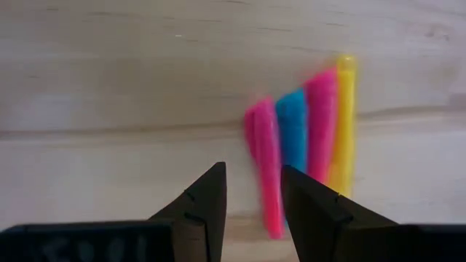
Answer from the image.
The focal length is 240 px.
**Which vertical edge of the frame is not the closest one to the pink marker seen at x=319, y=86, right or left?**
left

**If objects in the photo were listed from top to bottom, which of the yellow marker seen at x=342, y=164 or the pink marker seen at x=319, y=86 would come earlier?**
the pink marker

**Would the pink marker seen at x=319, y=86 be left of centre in a horizontally flipped copy of this image?**
yes

